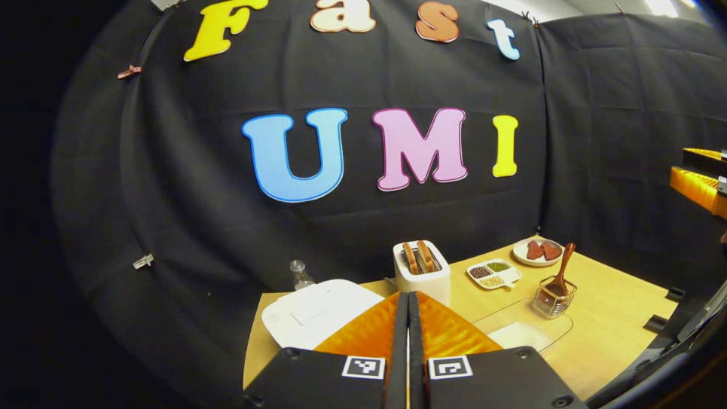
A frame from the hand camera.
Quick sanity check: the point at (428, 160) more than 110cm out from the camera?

no

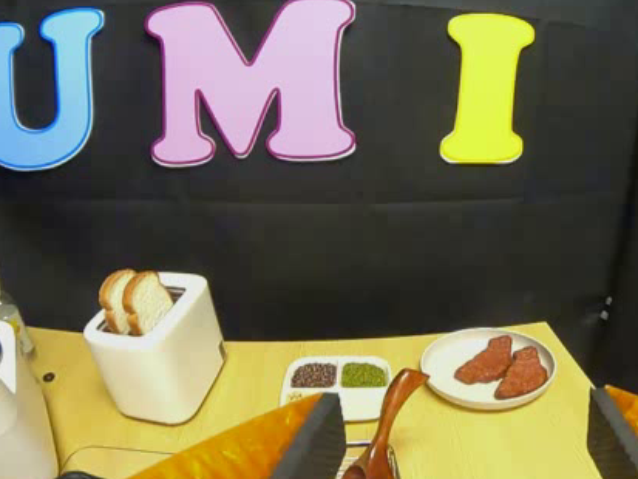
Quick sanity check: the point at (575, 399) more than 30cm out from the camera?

yes

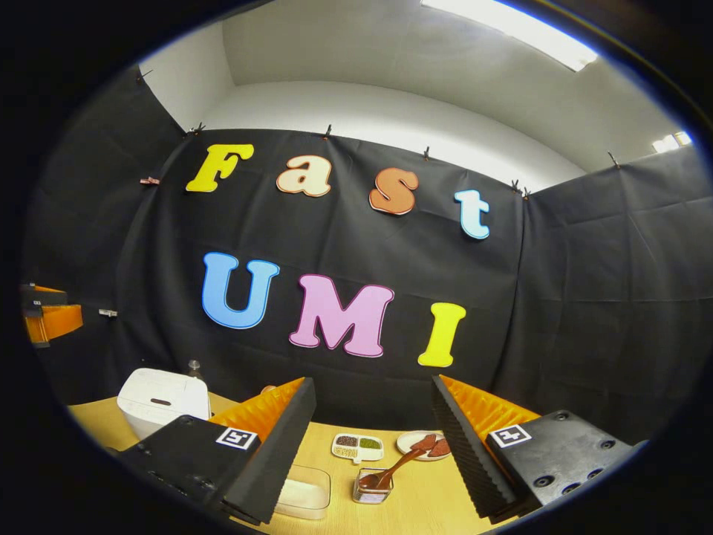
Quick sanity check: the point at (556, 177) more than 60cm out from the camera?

yes

